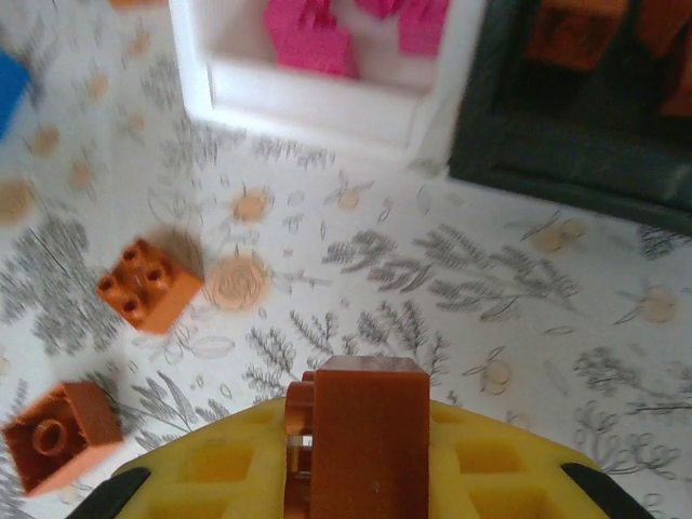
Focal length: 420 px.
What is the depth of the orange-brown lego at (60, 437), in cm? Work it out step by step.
Real span ≈ 3.5 cm
Edges: (36, 401), (84, 472)
Span in the image = √((84 − 36)² + (472 − 401)²) = 86 px
Distance = focal length × real span / span in the image = 420 × 3.5 / 86 = 17.1 cm
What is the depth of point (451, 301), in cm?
17.9
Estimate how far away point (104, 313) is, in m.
0.20
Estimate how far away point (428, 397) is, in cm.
6.8
